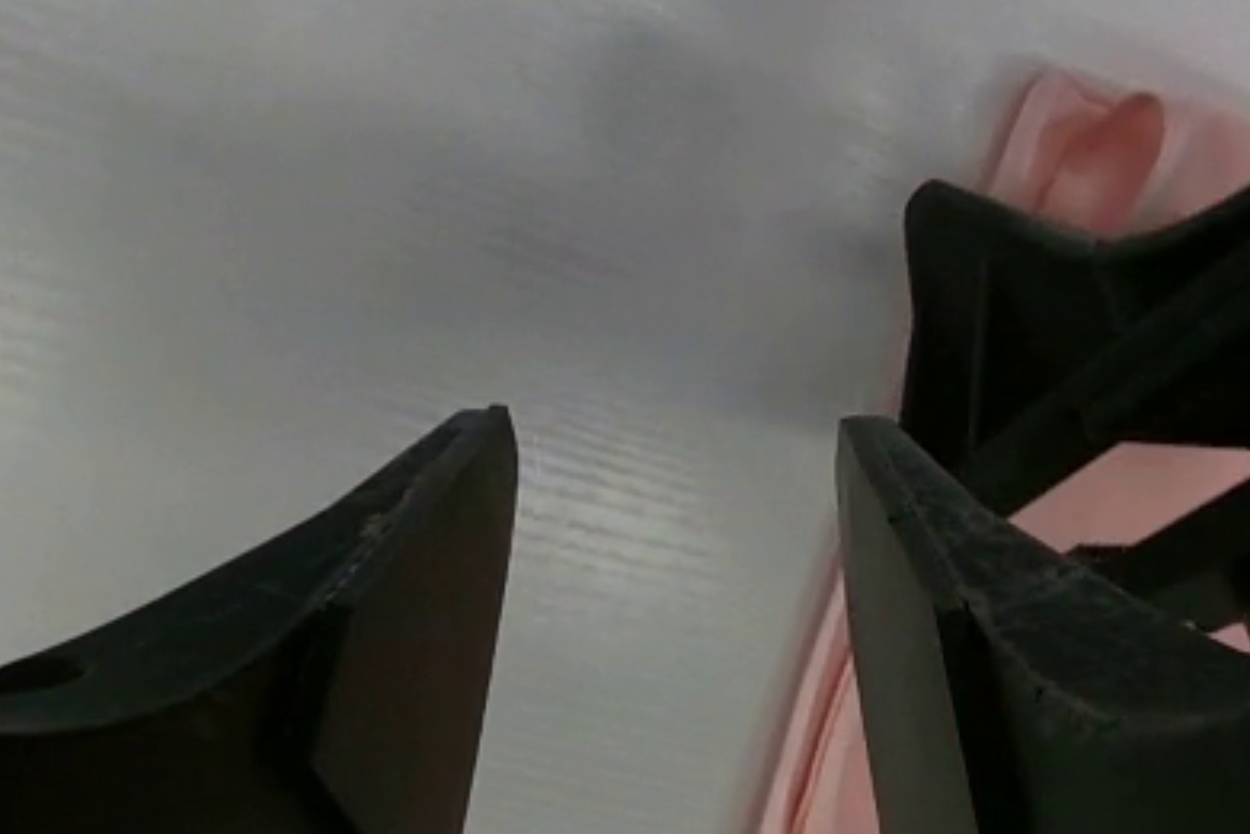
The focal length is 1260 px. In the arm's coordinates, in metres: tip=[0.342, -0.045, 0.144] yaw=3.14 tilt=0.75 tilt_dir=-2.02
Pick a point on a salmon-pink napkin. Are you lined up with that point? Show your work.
Salmon-pink napkin: pixel (1107, 161)
Spot straight below the gripper: (461, 246)
Error right in the image ≈ 0.170 m
Error up in the image ≈ 0.010 m
Image right, in the arm's axes = (cos(yaw), sin(yaw)) = (cos(3.14), sin(3.14)) = (-1.000, 0.002)
Image up, in the arm's axes = (-sin(yaw), cos(yaw)) = (-0.002, -1.000)
Move = error right * image right + error up * image up = 0.170 * (-1.000, 0.002) + 0.010 * (-0.002, -1.000) = (-0.170, -0.010) m
New position = tip + move = (0.342, -0.045) + (-0.170, -0.010) = (0.172, -0.055) m
Distance to move = sqrt((-0.170)^2 + (-0.010)^2) = 0.170 m
Lined up (within 0.02 m)? 0.170 >= 0.02, so no
